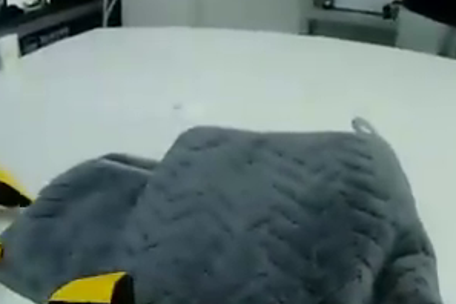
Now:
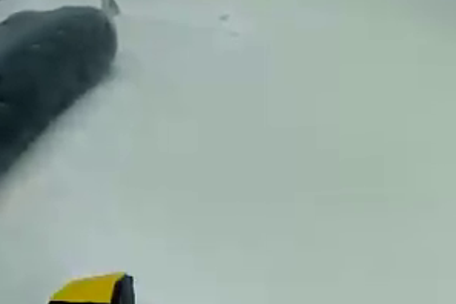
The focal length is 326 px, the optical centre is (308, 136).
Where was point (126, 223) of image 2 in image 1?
hidden
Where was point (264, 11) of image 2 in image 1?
[214, 96]
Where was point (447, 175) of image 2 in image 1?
hidden
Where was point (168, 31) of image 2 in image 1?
[131, 120]
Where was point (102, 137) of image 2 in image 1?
hidden
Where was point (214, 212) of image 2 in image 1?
hidden
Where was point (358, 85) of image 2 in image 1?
hidden
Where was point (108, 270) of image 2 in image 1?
out of view
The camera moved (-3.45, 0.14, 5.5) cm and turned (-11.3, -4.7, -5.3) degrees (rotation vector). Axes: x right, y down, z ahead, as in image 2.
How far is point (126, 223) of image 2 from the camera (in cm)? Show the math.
In image 1: hidden, so can't triangulate
Estimated depth ≈ 14.6 cm
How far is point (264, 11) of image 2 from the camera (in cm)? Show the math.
In image 1: (214, 96)
Lens distortion: too large to triangulate
Estimated depth ≈ 39.9 cm
